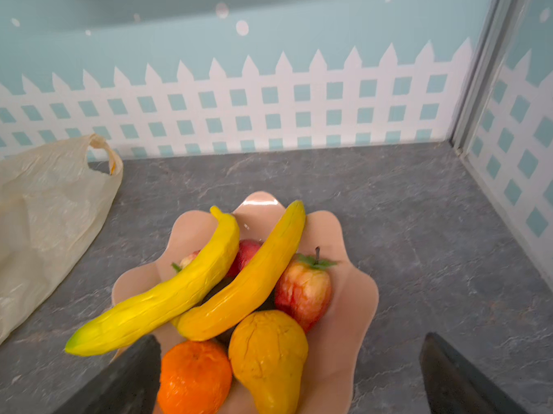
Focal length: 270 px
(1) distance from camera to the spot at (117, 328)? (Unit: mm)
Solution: 247
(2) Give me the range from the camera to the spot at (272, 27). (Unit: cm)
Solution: 44.4
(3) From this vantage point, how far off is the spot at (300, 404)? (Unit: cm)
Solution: 21.9
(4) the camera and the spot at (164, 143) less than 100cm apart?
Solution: yes
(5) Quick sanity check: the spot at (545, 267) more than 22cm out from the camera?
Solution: yes
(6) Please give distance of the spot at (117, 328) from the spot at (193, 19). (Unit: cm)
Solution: 43.2
